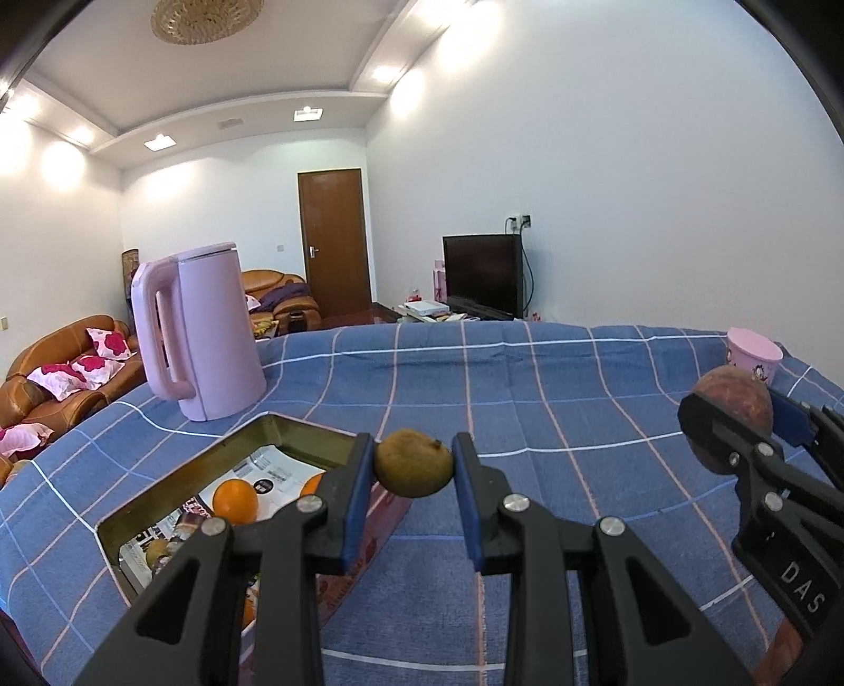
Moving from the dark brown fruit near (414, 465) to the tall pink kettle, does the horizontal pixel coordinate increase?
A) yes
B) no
B)
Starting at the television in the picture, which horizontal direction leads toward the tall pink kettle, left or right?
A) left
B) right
A)
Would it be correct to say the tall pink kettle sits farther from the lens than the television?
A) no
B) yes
A)
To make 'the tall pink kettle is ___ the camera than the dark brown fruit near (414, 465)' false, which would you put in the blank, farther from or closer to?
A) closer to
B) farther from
A)
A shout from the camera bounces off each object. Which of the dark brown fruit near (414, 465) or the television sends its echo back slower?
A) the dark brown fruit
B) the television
B)
